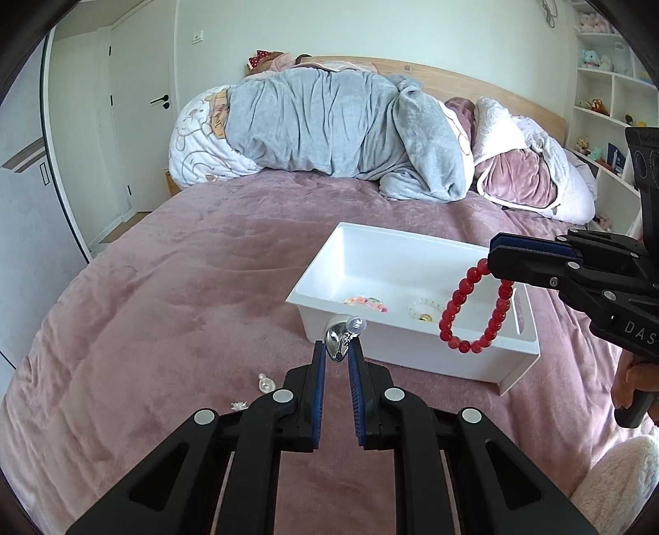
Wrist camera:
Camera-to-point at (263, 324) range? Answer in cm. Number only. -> 36.7
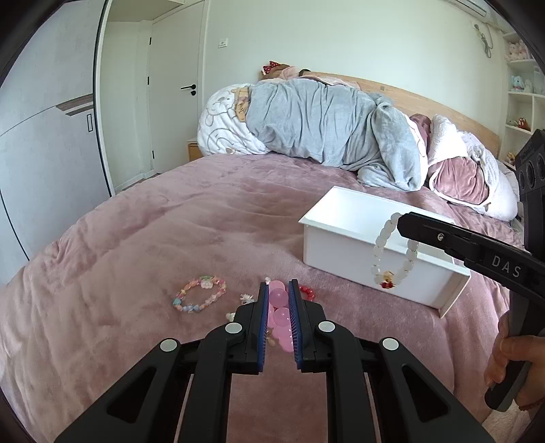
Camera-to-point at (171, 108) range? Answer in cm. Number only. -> 169.4
